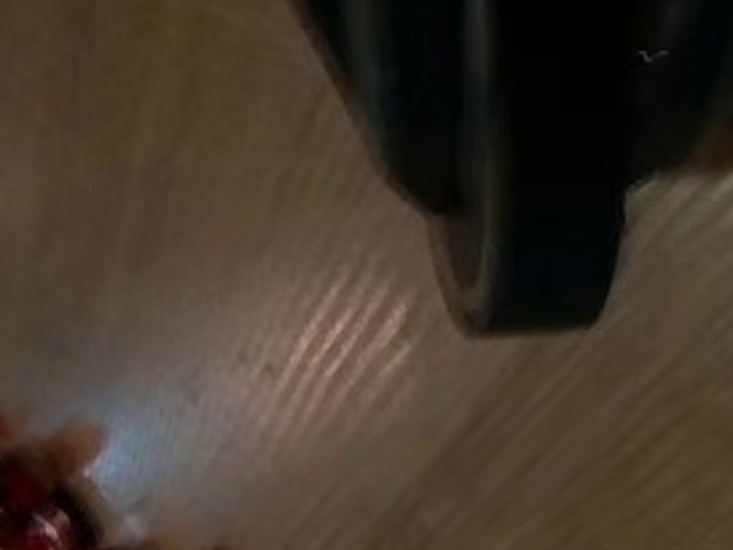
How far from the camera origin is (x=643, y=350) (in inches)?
4.59

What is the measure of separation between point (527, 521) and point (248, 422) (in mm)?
68

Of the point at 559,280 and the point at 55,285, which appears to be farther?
the point at 55,285

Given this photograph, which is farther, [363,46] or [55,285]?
[55,285]

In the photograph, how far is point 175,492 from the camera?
248mm

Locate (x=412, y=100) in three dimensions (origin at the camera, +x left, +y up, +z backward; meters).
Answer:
(-0.003, 0.012, -0.077)

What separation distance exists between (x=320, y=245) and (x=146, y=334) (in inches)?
2.94

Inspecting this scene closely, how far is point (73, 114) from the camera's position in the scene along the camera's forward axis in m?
0.187

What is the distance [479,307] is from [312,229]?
62 mm

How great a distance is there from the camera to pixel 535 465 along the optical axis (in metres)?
0.143

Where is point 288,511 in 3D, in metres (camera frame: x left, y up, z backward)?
(0.015, -0.047, -0.208)

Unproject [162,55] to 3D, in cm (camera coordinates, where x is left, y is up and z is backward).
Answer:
(2.9, 3.1, -15.5)

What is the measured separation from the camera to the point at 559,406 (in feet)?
0.437

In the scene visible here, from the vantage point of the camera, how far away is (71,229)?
0.699 ft

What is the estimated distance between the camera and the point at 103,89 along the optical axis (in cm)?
17.4

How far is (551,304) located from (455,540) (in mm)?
88

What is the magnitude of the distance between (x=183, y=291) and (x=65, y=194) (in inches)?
1.36

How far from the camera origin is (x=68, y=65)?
179 millimetres

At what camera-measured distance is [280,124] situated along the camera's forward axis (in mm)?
143

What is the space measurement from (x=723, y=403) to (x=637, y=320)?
0.042 feet
